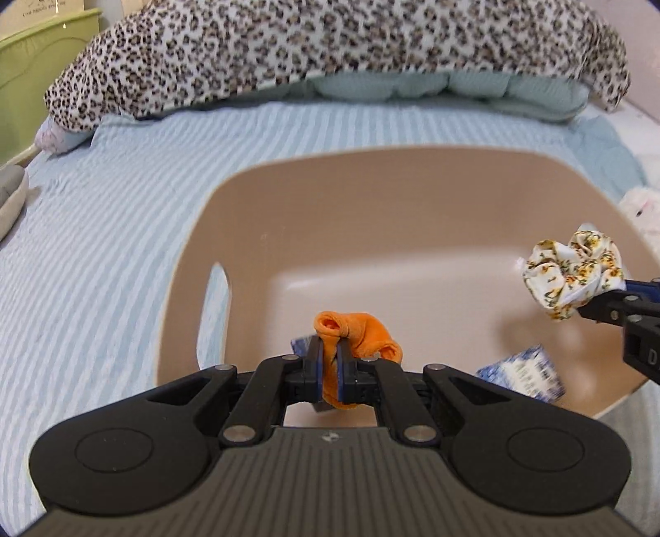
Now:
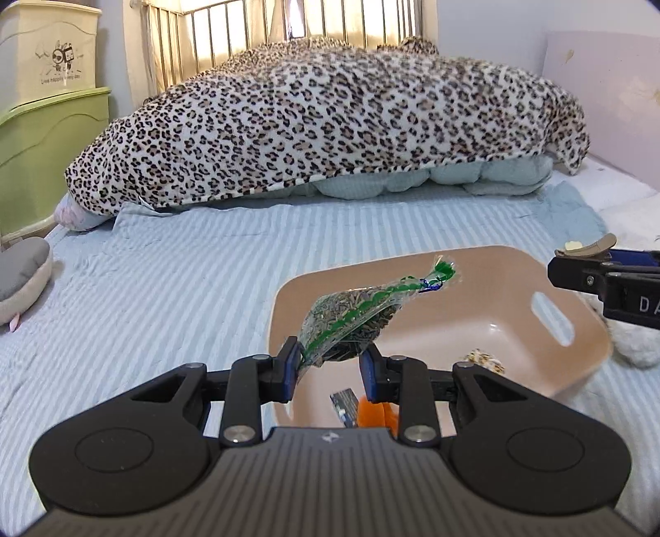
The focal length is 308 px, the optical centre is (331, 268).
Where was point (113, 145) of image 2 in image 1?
[93, 58]
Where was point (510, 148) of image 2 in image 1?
[543, 65]
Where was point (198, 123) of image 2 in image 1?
[182, 23]
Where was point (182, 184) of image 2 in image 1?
[164, 88]
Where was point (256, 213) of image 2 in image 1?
[242, 113]
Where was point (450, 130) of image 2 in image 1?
[474, 32]
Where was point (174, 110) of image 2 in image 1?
[157, 13]
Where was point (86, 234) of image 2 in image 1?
[67, 155]
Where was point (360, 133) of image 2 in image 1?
[366, 26]
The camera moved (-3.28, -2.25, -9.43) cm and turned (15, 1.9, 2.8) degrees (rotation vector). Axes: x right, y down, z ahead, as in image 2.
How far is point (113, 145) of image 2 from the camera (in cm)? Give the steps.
Match in image 1: (93, 58)
Lens distortion: too large to triangulate
Depth: about 64.0 cm
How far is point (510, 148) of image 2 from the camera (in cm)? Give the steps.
Match in image 1: (543, 65)
Lens distortion: too large to triangulate
Depth: about 60.8 cm
